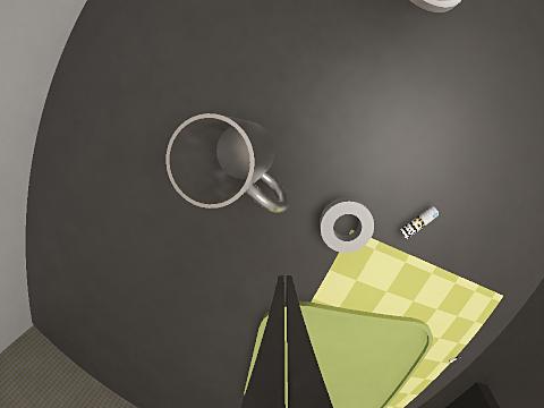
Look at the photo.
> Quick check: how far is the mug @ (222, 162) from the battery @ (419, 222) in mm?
237
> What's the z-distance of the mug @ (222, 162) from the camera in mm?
298
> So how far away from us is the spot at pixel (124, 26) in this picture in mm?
271
